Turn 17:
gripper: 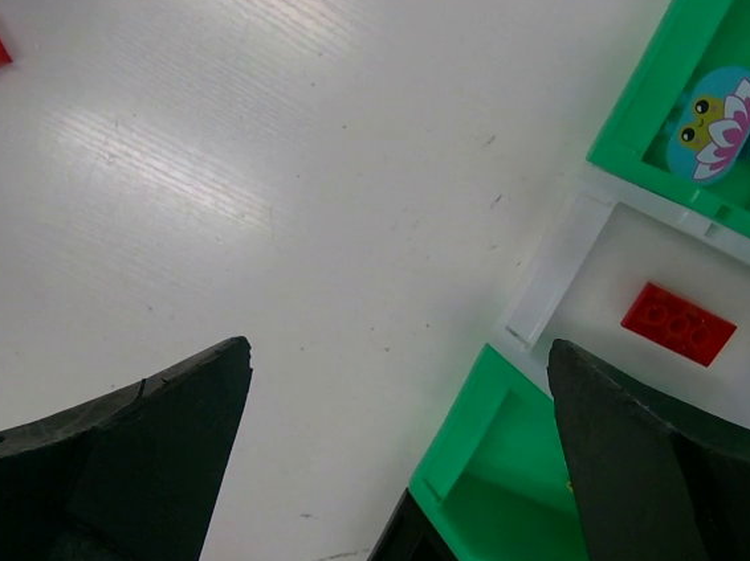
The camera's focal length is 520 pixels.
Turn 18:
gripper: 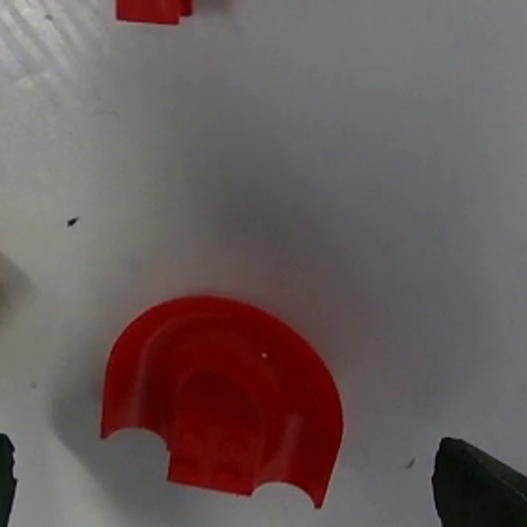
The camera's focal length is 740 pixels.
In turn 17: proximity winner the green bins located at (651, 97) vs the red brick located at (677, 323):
the green bins
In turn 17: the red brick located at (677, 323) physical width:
3 cm
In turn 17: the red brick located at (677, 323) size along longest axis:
6 cm
